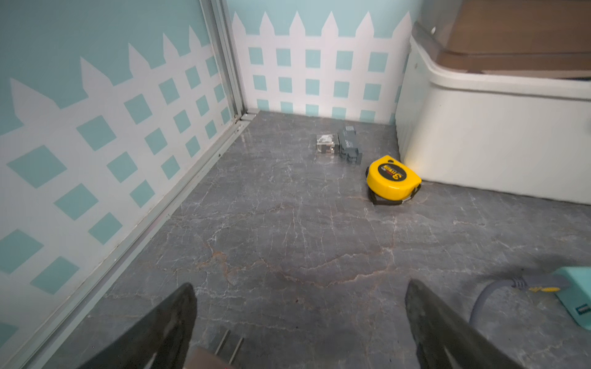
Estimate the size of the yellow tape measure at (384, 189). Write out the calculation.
Physical size ≈ 6.3 cm
Edge pixels: (373, 203), (404, 165)
Size in pixels = √((404 - 373)² + (203 - 165)²) = 49 px
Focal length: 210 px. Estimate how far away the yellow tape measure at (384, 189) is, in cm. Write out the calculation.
Depth = focal length · physical size / size in pixels = 210 · 6.3 / 49 = 27.0 cm
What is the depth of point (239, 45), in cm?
42.0
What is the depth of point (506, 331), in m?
0.166
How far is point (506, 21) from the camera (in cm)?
16.2
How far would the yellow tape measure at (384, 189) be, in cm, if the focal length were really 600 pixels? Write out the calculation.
Depth = focal length · physical size / size in pixels = 600 · 6.3 / 49 = 77.1 cm
